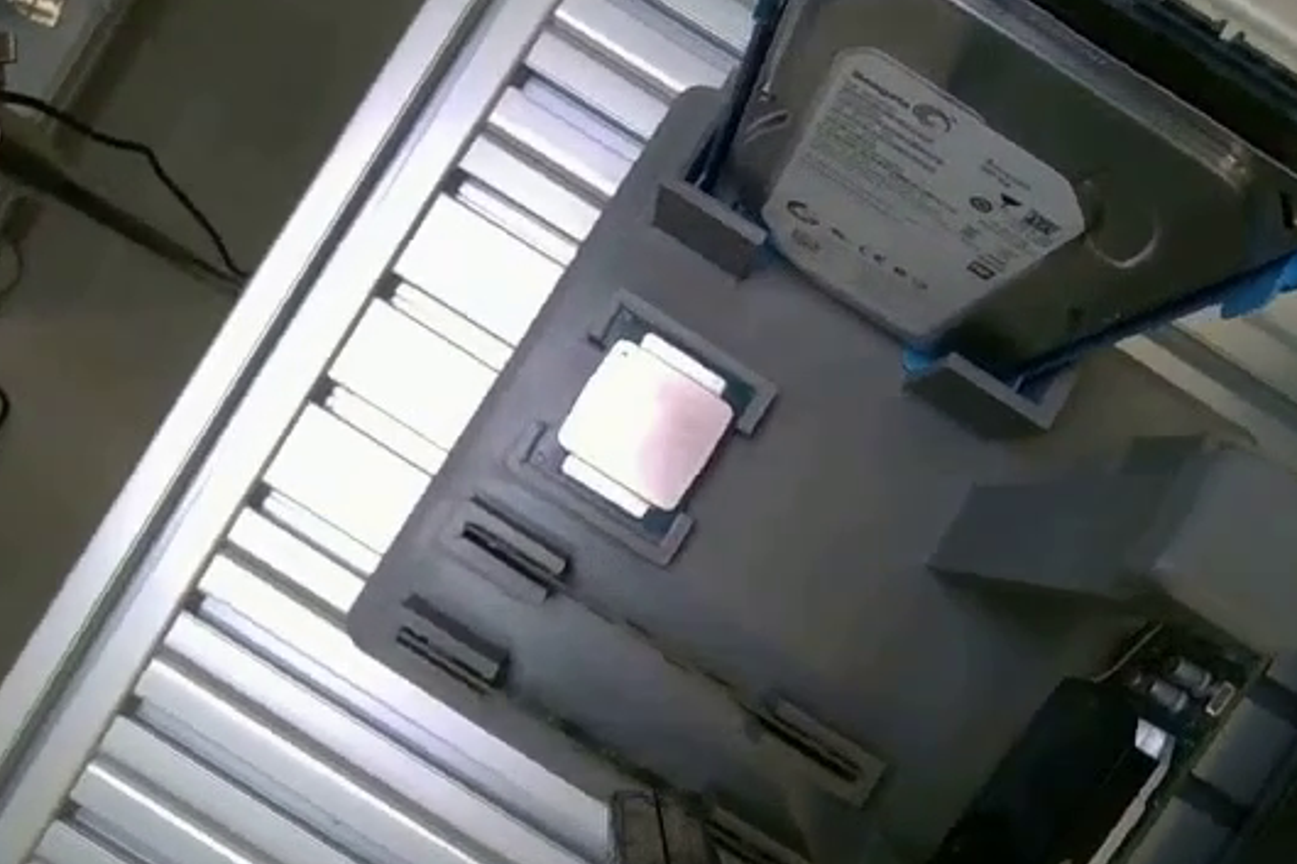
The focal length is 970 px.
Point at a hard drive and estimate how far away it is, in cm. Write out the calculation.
Position in the image: (972, 172)
Edges: (788, 0), (1222, 280)
Size in pixels = √((1222 - 788)² + (280 - 0)²) = 516 px
Real size ≈ 9.8 cm
Depth = focal length · real size / size in pixels = 970 · 9.8 / 516 = 18.4 cm
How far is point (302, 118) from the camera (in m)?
1.107
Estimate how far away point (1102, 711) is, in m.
0.245
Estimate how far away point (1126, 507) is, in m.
0.201
